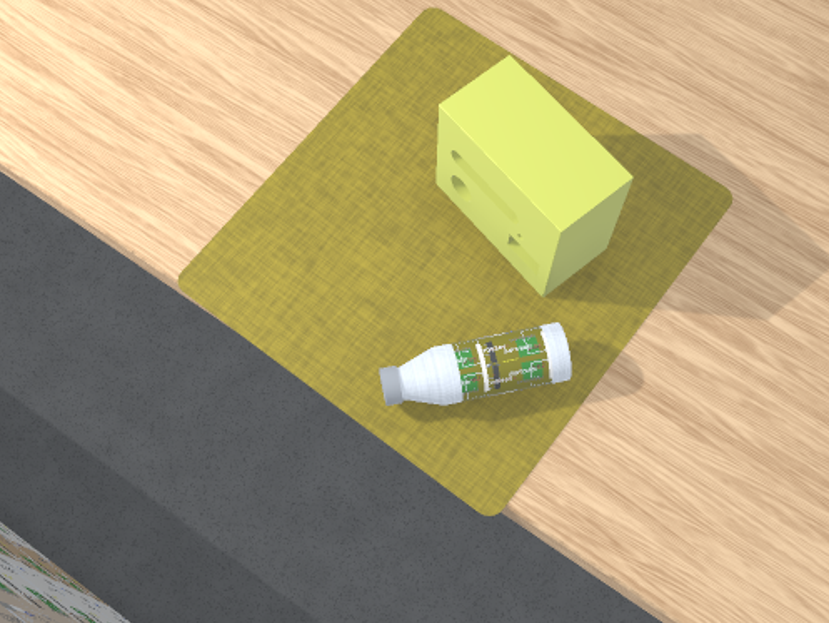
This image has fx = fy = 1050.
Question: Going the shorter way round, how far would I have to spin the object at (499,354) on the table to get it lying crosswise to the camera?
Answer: 12 degrees

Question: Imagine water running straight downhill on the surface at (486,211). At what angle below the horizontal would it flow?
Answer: 90 degrees

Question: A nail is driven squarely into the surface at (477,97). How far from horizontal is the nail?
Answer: 90 degrees

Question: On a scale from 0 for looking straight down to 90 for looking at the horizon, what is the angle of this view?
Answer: 23 degrees

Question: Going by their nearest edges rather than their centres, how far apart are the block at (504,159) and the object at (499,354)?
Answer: 35 mm

